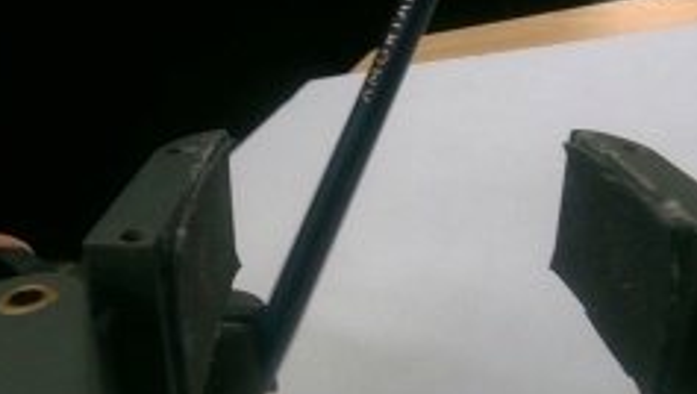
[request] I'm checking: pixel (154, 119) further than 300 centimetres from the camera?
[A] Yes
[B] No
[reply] [B] No
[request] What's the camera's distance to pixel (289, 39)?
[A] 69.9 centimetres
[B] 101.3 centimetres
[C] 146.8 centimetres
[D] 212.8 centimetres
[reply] [C] 146.8 centimetres
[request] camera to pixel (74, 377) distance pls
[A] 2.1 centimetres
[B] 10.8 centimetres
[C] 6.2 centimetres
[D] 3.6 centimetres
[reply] [C] 6.2 centimetres
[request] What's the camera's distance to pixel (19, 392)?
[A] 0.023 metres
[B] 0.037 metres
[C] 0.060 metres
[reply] [C] 0.060 metres
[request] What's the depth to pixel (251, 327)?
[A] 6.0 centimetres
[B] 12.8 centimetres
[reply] [B] 12.8 centimetres
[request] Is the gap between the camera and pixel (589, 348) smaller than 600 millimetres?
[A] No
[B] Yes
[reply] [B] Yes
